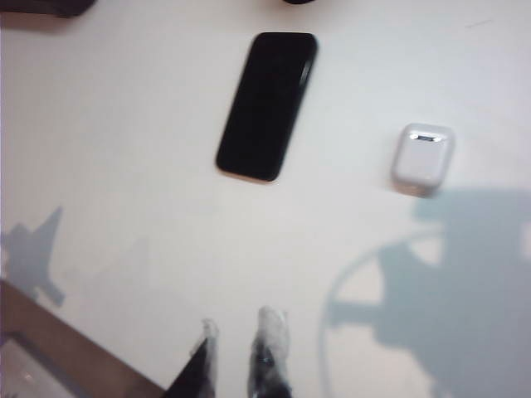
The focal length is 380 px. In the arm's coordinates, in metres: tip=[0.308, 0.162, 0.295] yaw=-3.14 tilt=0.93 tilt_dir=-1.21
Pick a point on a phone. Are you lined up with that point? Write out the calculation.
Phone: at (274, 80)
Going straight down, the gripper lands at: (393, 326)
Offset right in the picture ≈ -0.104 m
Offset up in the picture ≈ 0.252 m
Picture right, in the arm's axes = (cos(yaw), sin(yaw)) = (cos(-3.14), sin(-3.14)) = (-1.000, -0.002)
Picture up, in the arm's axes = (-sin(yaw), cos(yaw)) = (0.002, -1.000)
Move = offset right × picture right + offset up × picture up = -0.104 × (-1.000, -0.002) + 0.252 × (0.002, -1.000) = (0.105, -0.252) m
Target = tip + move = (0.308, 0.162) + (0.105, -0.252) = (0.413, -0.090) m
Length of the move = √(0.105² + (-0.252)²) = 0.273 m
Lined up (within 0.02 m)? 0.273 ≥ 0.02, so no
